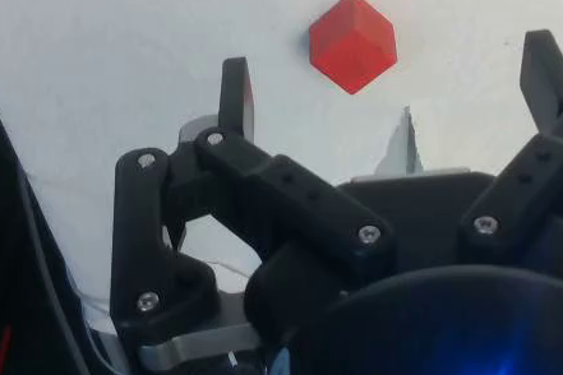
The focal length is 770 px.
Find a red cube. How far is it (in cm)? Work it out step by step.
Position in the image: (352, 41)
Opposite edges: (321, 71), (384, 16)
Span in the image = sqrt((384 - 321)^2 + (71 - 16)^2) = 84 px
Physical span: about 6.9 cm
Distance from the camera = focal length * physical span / span in the image = 770 * 6.9 / 84 = 63.2 cm
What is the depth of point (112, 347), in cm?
101.0
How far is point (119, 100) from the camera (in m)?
0.70
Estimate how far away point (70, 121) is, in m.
0.72
